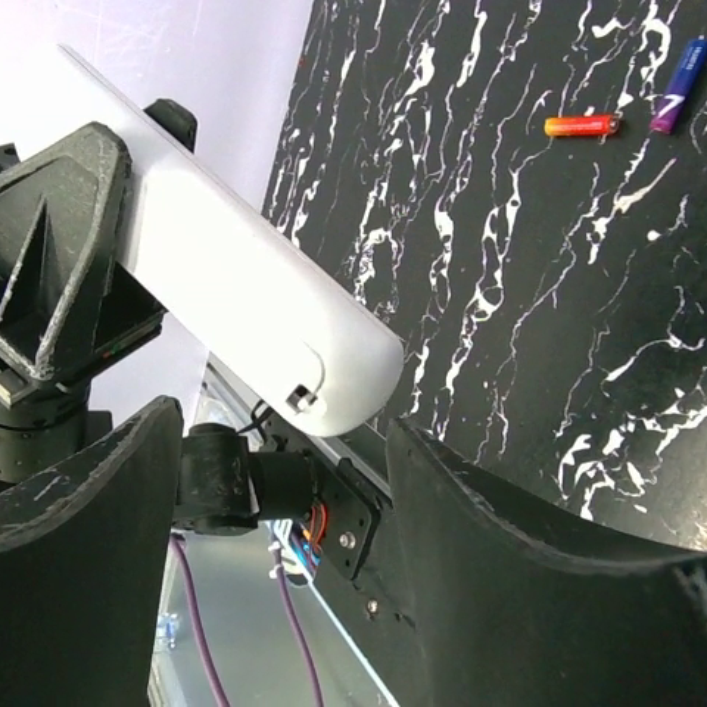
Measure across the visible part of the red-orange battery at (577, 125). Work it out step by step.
True size ≈ 4.4 cm
Edge pixels: (544, 125), (619, 125)
Size in the image = 619 - 544 = 75 px
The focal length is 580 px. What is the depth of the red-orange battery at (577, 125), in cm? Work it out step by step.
Distance = focal length · true size / size in the image = 580 · 4.4 / 75 = 34.0 cm
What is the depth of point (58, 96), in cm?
16.1
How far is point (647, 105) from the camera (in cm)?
30.8
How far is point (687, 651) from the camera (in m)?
0.043
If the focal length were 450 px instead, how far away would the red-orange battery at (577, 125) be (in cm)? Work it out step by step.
Distance = focal length · true size / size in the image = 450 · 4.4 / 75 = 26.4 cm
